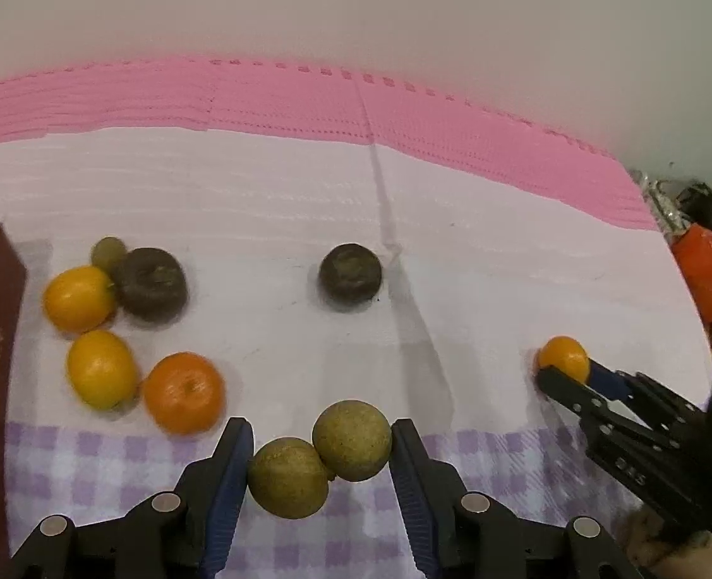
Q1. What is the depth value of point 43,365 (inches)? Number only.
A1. 6

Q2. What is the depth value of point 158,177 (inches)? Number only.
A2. 10

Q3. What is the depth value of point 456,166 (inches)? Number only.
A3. 14

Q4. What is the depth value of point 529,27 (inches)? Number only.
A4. 14

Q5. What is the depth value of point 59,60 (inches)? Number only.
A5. 12

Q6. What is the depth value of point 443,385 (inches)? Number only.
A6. 9

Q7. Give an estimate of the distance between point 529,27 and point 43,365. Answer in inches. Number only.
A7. 22

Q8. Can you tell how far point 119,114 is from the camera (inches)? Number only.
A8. 11

